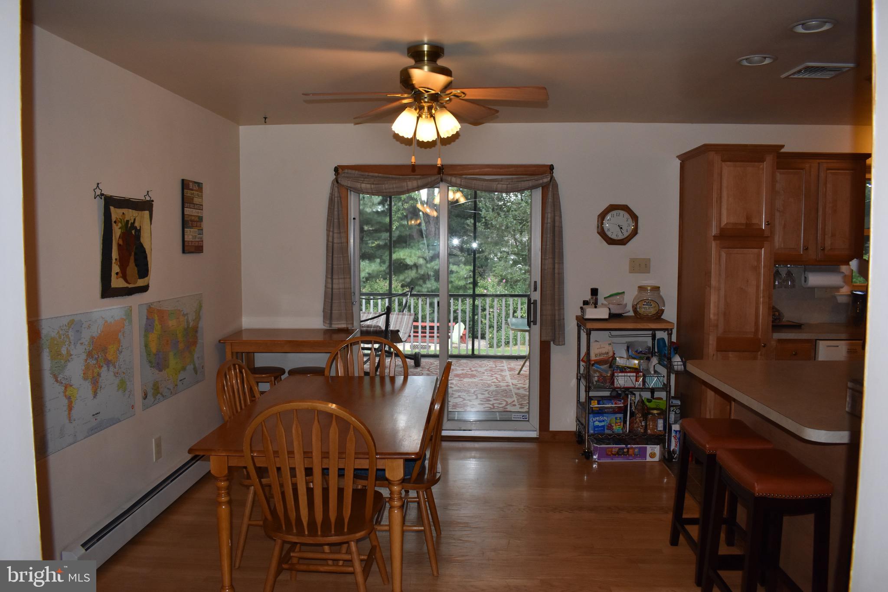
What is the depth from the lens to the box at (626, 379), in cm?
483.4
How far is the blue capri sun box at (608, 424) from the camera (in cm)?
482.8
